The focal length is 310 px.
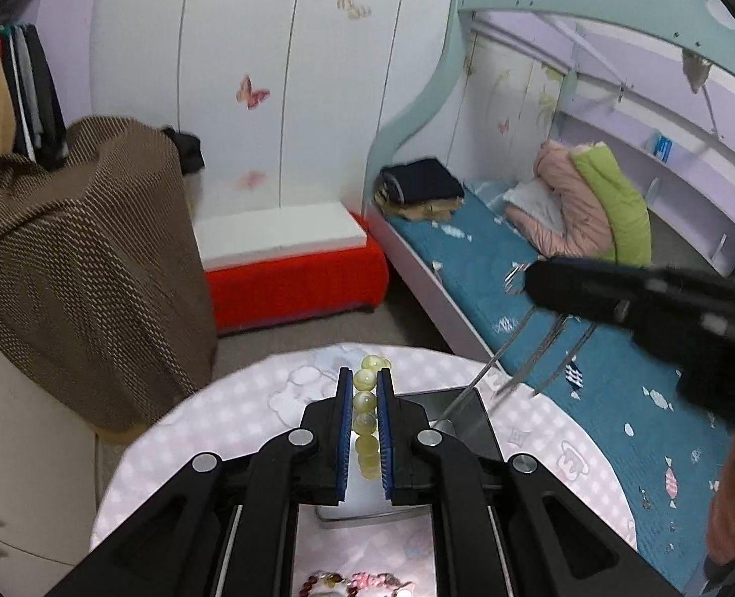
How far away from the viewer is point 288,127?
1028 mm

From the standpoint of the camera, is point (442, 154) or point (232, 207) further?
point (442, 154)

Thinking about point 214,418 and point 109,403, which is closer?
point 214,418

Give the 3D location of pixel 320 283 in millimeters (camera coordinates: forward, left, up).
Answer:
(1145, 173, 56)

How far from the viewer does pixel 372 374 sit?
0.418ft

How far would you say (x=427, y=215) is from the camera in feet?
3.854

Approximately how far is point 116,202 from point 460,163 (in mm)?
1463

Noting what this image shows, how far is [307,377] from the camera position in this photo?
1.041 ft

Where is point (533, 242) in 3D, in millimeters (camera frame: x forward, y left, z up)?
(1189, -713, 240)

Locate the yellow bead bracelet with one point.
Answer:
(366, 423)

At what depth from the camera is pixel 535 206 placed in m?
1.170

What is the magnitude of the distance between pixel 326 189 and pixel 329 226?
23.4 centimetres

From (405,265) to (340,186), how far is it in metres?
0.478

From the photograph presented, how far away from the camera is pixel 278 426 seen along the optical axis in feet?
0.890

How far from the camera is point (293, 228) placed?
112.1cm

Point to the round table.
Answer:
(556, 429)

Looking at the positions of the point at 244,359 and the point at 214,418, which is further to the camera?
the point at 244,359

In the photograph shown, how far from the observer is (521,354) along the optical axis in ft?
2.455

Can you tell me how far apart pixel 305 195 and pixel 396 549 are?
128.0 centimetres

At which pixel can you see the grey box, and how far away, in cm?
(474, 429), 22.8 cm
